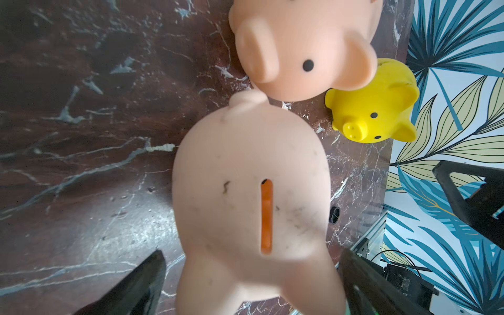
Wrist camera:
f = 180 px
To extend this photo's scene beyond the yellow piggy bank near x=371, y=112, continuing away from the gripper, should I add canvas on the left or right edge?
Right
After exchanging the positions of the peach piggy bank near x=305, y=49 and the yellow piggy bank near x=371, y=112, would the camera see the yellow piggy bank near x=371, y=112 as the nearer of the two?
Yes
Starting at the camera, which would the arm touch after the longer straight move, the yellow piggy bank near x=371, y=112 or the peach piggy bank near x=305, y=49?
The yellow piggy bank
